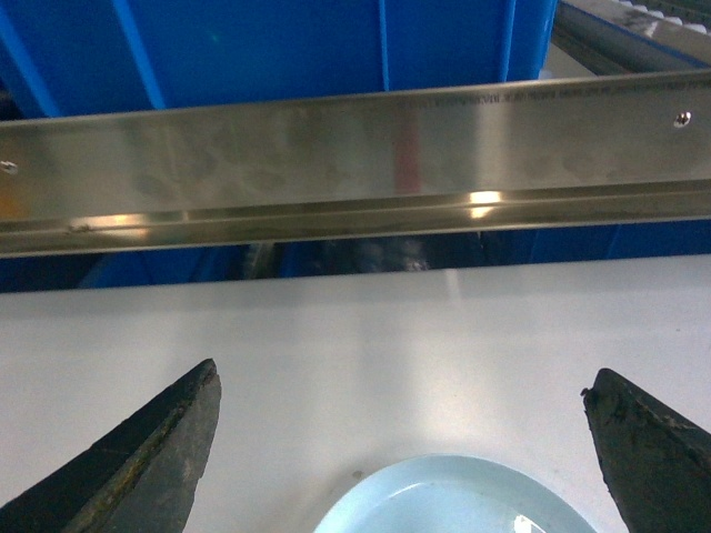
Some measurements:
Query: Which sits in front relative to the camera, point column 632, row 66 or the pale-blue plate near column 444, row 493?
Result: Closer: the pale-blue plate near column 444, row 493
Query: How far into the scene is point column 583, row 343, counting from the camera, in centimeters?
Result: Roughly 33.6 centimeters from the viewpoint.
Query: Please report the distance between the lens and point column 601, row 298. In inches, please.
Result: Its depth is about 14.3 inches.
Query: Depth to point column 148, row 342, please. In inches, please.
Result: It's roughly 14.5 inches from the lens.
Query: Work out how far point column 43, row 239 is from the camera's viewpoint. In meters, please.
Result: Roughly 0.320 meters from the viewpoint.
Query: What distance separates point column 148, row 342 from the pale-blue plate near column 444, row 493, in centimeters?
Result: Best guess: 26.2 centimeters.
